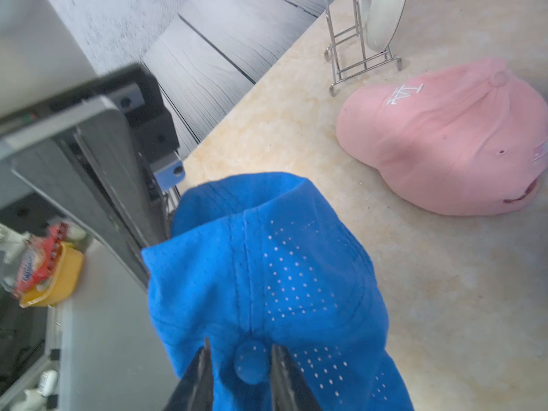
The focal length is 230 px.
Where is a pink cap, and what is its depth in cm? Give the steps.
Pixel: (445, 142)
Endpoints: (433, 72), (466, 215)
Size in pixels = √((466 - 433)² + (215 - 72)²) = 147 px
Physical size ≈ 16.9 cm
Depth = focal length × physical size / size in pixels = 230 × 16.9 / 147 = 26.4 cm
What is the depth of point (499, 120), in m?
0.230
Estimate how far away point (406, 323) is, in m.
0.283
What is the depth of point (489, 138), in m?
0.236
